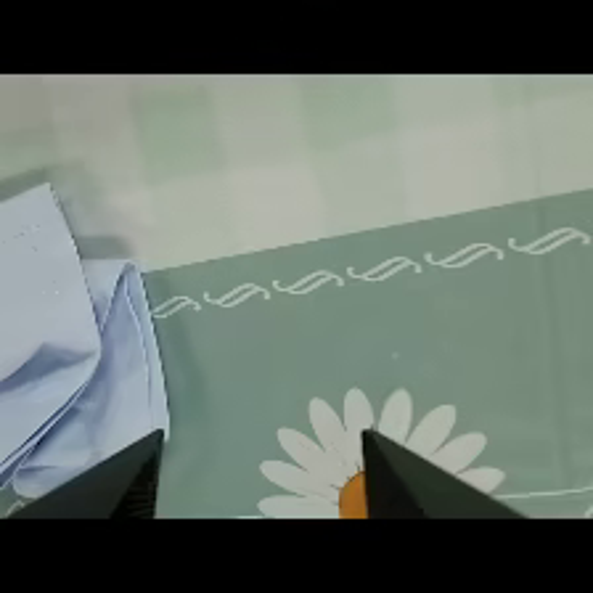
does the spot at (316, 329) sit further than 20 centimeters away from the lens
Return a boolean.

True

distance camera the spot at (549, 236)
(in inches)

10.3 inches.

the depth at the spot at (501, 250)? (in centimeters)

26.7 centimeters.

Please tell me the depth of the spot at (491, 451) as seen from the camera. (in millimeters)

287 millimeters.

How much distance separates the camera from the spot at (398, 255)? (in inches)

10.9 inches.

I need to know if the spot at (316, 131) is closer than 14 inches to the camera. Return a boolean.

True

